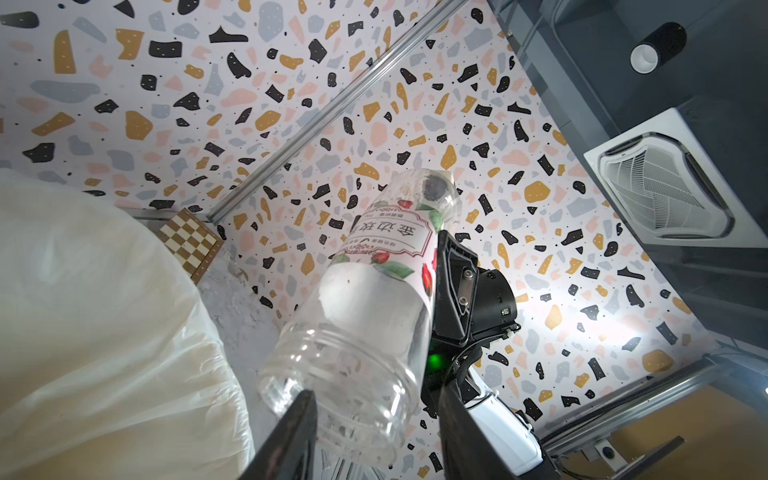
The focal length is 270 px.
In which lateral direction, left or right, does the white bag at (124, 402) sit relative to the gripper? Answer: Left
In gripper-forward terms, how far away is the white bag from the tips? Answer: 7.9 cm
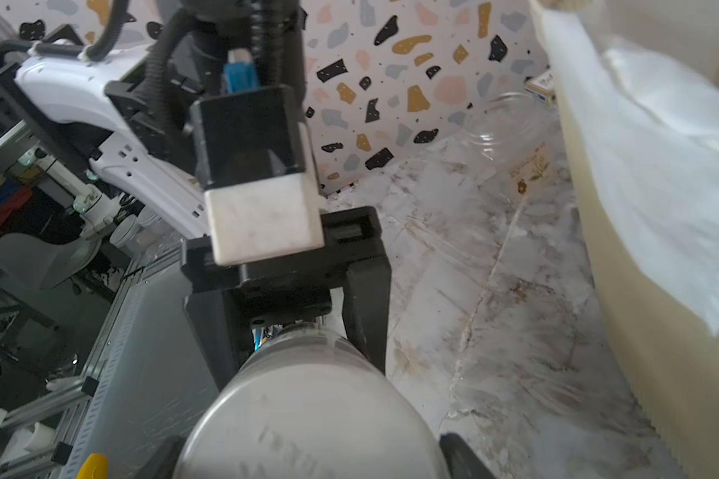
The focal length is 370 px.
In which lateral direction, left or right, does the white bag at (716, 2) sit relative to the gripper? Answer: Right
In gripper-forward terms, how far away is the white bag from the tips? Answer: 18.4 cm
